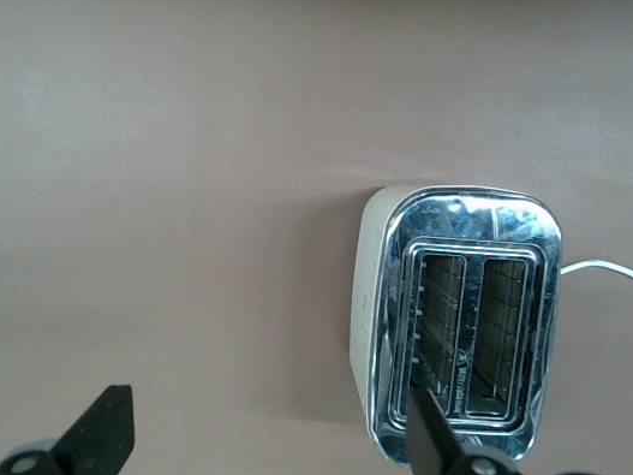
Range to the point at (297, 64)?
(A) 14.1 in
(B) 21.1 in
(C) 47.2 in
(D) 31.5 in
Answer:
B
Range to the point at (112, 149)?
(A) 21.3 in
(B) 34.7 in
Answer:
A
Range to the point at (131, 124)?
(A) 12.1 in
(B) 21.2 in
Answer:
B
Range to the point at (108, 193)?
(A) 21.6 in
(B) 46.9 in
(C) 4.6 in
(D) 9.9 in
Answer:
A
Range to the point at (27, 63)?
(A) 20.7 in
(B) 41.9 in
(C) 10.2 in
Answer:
A
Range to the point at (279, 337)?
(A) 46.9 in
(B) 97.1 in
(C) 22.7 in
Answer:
C
